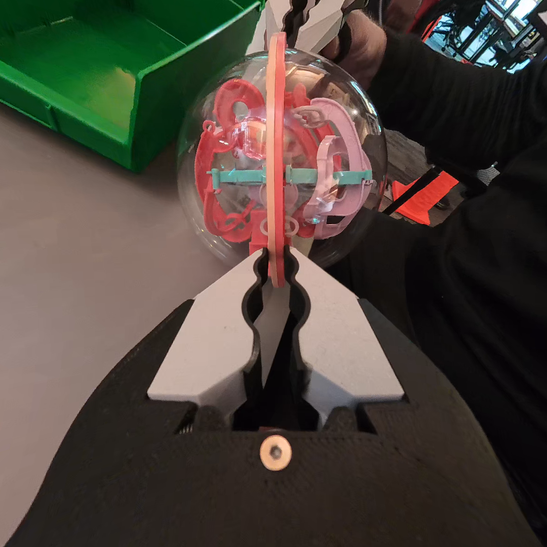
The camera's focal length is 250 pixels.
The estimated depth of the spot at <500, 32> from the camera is 396 centimetres.
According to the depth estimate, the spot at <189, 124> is 15 centimetres from the camera.
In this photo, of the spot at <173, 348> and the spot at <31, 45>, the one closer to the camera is the spot at <173, 348>.
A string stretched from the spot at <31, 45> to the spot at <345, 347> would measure 43 centimetres.
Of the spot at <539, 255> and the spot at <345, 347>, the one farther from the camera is the spot at <539, 255>.
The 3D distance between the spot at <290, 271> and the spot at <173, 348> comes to 6 centimetres.
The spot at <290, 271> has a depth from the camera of 12 centimetres.
